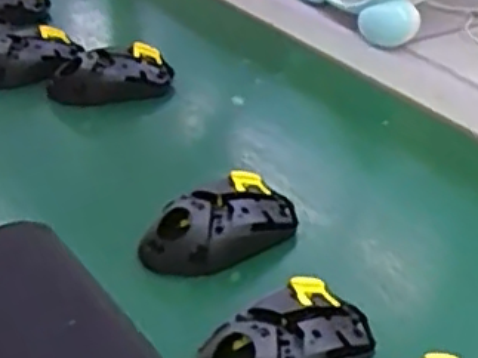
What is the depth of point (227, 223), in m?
0.571
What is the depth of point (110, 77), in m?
0.777
